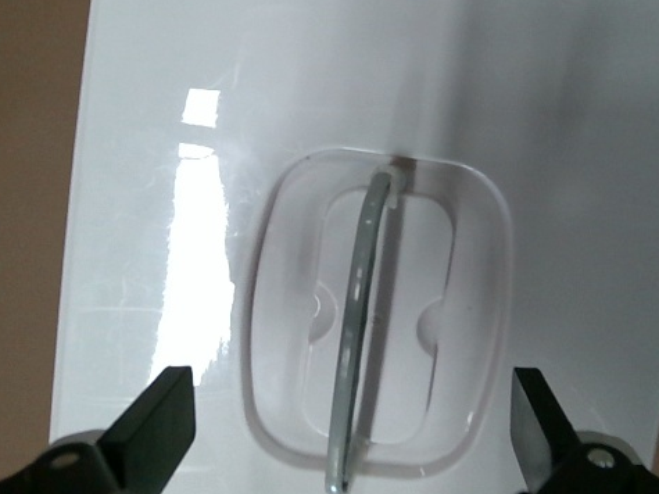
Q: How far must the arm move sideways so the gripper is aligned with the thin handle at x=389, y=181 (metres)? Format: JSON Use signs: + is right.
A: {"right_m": 0.010}
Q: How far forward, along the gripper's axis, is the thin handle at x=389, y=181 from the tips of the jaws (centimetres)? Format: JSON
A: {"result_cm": 3.5}
